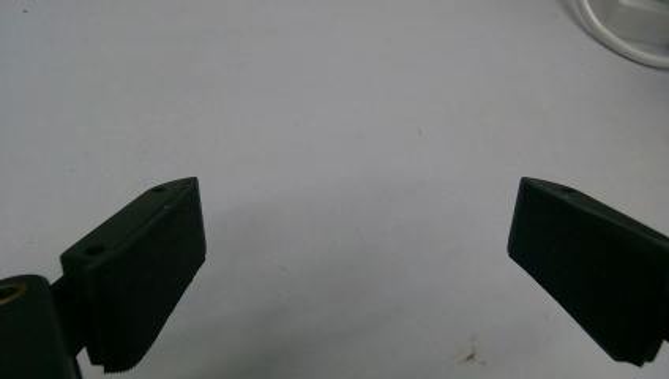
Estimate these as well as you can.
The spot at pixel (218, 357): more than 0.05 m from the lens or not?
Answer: Yep
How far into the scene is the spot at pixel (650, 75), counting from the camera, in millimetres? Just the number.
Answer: 252
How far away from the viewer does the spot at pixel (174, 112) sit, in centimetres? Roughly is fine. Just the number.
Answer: 17
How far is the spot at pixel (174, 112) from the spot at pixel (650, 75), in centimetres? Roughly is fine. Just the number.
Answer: 33
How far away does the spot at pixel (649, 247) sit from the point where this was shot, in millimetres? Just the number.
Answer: 65
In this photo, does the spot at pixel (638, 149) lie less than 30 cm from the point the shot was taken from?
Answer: Yep
